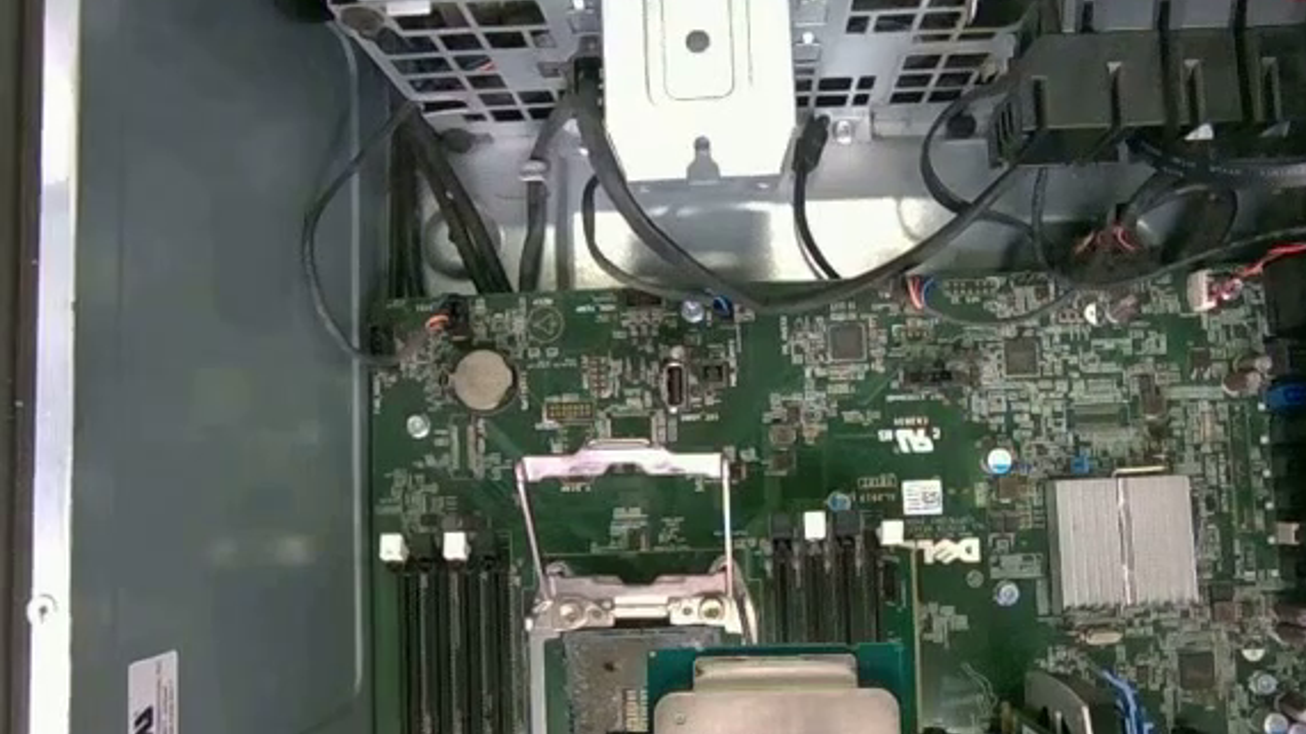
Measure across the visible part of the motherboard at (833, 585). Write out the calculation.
True span ~ 30.3 cm
Edges: (376, 585), (1288, 585)
Apparent span = 1288 - 376 = 912 px
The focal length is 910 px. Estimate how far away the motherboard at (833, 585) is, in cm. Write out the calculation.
Distance from the camera = focal length * true span / apparent span = 910 * 30.3 / 912 = 30.2 cm
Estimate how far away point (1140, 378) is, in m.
0.303
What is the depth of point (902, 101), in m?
0.314
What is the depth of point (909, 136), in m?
0.327
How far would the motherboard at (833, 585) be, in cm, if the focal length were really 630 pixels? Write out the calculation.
Distance from the camera = focal length * true span / apparent span = 630 * 30.3 / 912 = 20.9 cm
